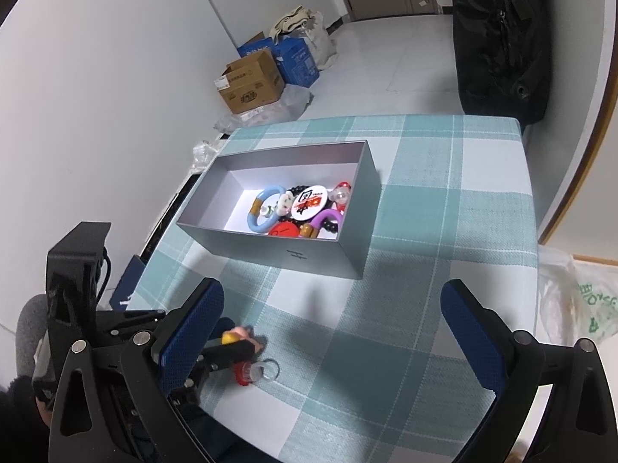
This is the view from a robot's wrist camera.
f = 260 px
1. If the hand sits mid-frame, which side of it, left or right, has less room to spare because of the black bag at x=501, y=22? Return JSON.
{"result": "right"}
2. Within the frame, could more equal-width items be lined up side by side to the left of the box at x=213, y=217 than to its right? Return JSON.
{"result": "no"}
